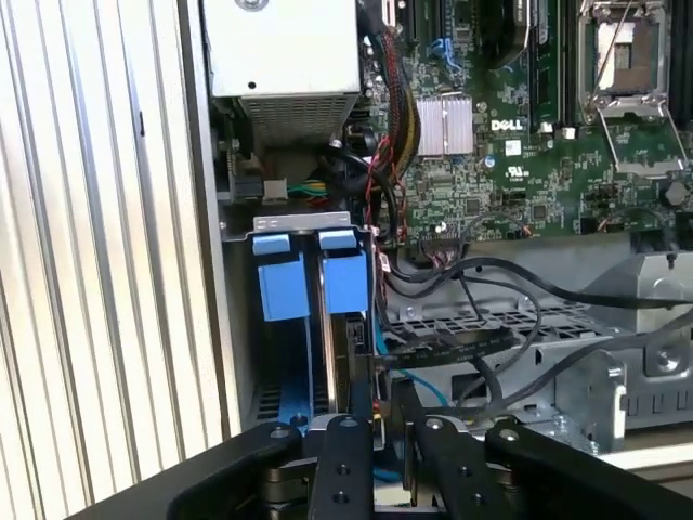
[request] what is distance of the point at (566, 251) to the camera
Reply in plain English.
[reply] The point at (566, 251) is at a depth of 376 mm.
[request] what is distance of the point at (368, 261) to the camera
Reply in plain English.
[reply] The point at (368, 261) is at a depth of 205 mm.
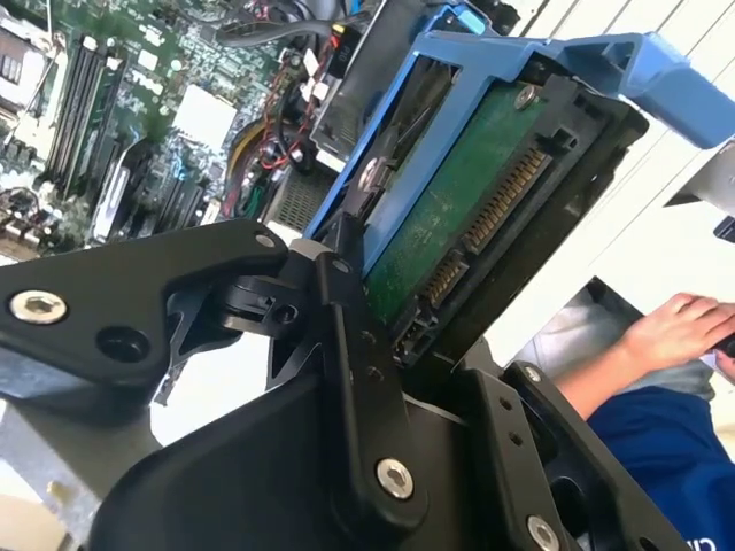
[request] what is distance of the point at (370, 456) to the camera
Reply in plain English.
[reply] The point at (370, 456) is at a depth of 67 mm.
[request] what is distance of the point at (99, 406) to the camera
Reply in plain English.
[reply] The point at (99, 406) is at a depth of 64 mm.
